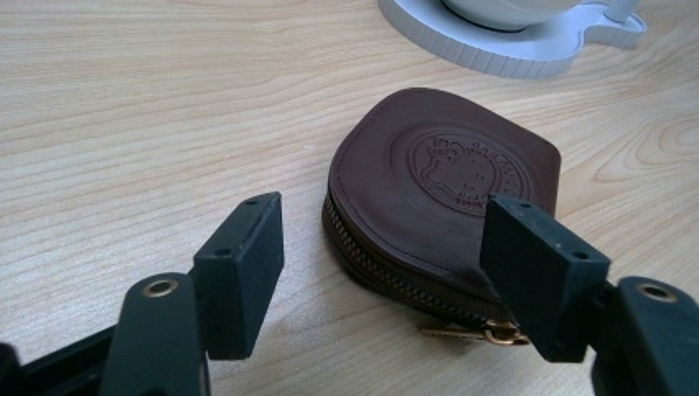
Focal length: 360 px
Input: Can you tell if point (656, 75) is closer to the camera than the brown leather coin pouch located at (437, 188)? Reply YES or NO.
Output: NO
